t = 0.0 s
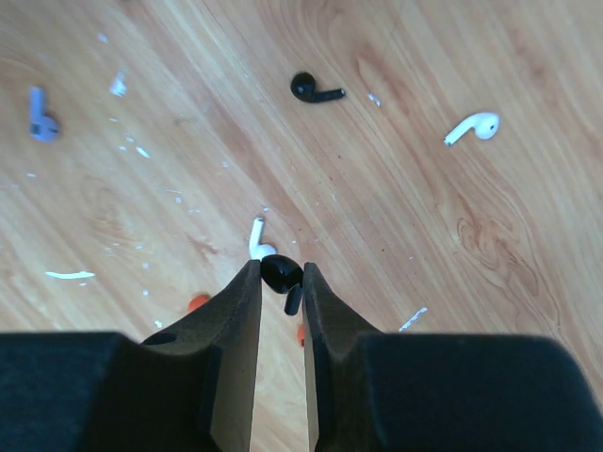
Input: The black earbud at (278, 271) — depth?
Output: 143 mm.
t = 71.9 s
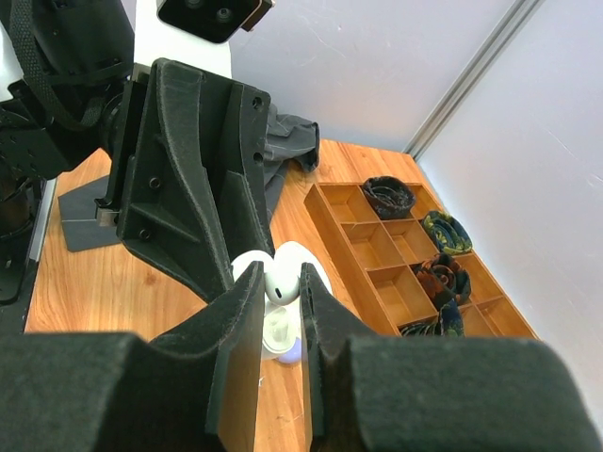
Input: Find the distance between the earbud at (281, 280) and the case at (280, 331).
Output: 26 mm.
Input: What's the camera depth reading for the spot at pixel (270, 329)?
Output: 160 mm.
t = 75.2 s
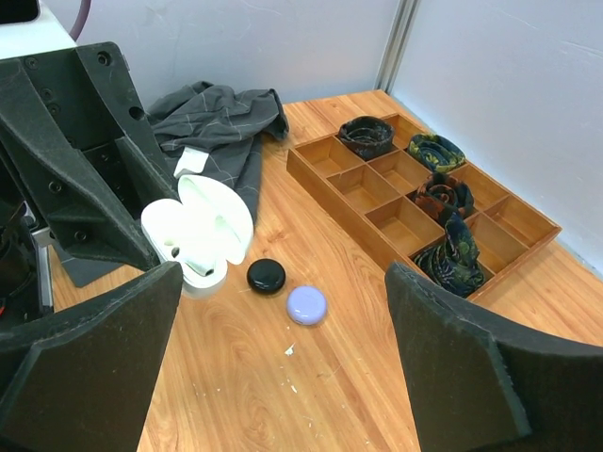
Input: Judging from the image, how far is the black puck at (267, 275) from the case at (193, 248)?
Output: 305 mm.
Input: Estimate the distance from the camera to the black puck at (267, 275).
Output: 458 mm.
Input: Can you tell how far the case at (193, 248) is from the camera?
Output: 158 mm.
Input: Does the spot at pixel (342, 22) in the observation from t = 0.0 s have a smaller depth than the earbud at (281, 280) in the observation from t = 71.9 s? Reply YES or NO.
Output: NO.
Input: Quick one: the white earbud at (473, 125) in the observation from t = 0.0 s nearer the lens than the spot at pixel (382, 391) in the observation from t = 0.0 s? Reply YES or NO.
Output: NO.
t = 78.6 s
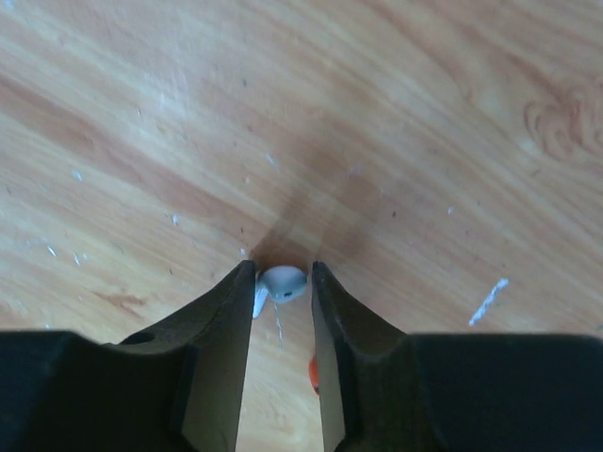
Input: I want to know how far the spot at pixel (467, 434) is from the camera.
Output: 29 mm.
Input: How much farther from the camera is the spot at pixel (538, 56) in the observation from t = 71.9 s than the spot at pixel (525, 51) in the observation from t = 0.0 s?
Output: 438 mm.
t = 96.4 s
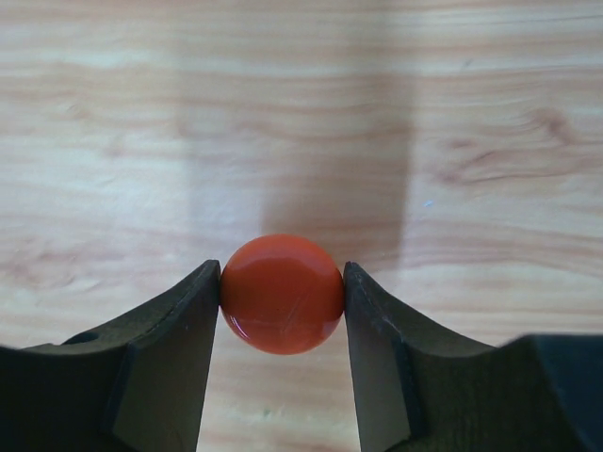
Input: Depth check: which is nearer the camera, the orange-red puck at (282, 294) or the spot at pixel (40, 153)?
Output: The orange-red puck at (282, 294).
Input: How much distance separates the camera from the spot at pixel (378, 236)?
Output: 173 mm.
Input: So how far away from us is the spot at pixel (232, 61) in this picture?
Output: 161 mm.
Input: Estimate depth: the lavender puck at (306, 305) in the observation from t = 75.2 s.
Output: 437 mm.
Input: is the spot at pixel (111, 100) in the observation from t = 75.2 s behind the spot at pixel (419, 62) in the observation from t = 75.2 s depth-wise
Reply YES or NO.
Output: NO.
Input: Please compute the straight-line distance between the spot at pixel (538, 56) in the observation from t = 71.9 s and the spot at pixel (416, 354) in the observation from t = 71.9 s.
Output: 815 mm.
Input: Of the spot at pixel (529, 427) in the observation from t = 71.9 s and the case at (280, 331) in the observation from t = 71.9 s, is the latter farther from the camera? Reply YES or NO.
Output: YES.
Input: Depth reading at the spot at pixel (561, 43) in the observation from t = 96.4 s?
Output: 140 mm.
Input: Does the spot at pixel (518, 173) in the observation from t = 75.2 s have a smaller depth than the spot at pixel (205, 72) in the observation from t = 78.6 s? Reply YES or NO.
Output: NO.
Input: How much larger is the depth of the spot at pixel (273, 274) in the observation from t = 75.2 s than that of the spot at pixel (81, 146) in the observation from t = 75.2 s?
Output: 258 mm.
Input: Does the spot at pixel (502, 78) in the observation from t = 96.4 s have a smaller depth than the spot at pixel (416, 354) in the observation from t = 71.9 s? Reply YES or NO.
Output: NO.
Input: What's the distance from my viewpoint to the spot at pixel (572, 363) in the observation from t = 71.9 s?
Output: 578 mm.
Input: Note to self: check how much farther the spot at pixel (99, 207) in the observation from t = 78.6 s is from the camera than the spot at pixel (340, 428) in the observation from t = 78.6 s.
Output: 76 mm.
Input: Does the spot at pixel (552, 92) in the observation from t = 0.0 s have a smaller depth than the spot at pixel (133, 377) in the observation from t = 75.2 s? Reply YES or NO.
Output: NO.
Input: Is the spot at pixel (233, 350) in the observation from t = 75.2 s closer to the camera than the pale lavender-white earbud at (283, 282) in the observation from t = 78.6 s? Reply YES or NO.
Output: NO.
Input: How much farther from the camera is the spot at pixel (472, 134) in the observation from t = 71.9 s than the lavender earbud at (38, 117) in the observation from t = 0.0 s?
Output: 550 mm.
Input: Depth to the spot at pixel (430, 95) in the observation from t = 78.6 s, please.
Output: 118 mm.
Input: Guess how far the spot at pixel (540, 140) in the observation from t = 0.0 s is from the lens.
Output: 232 mm.
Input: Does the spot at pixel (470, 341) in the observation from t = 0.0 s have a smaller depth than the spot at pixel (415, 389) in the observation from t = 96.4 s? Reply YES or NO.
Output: YES.
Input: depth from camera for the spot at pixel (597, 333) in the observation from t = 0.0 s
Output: 267 mm.
